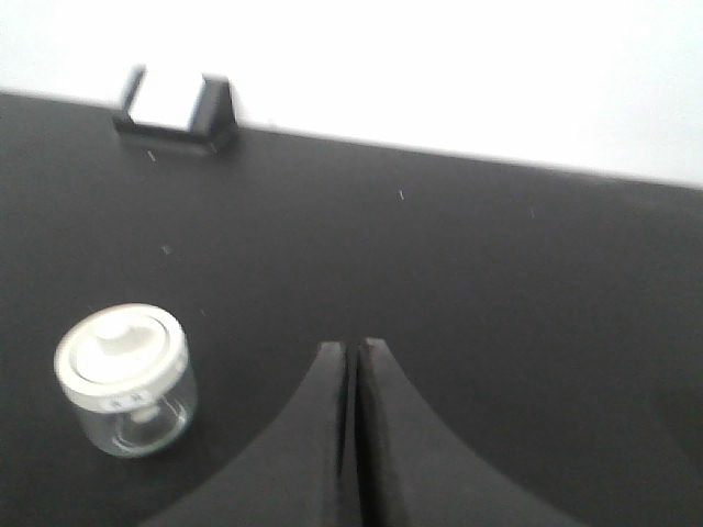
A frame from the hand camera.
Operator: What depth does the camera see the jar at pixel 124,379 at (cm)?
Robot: 34.3 centimeters.
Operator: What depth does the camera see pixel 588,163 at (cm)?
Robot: 72.3 centimeters.
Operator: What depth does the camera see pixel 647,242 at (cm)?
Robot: 59.7 centimeters.
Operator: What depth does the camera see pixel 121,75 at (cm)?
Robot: 83.3 centimeters.
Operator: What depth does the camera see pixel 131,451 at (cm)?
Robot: 37.6 centimeters.
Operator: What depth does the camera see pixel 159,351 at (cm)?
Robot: 36.0 centimeters.
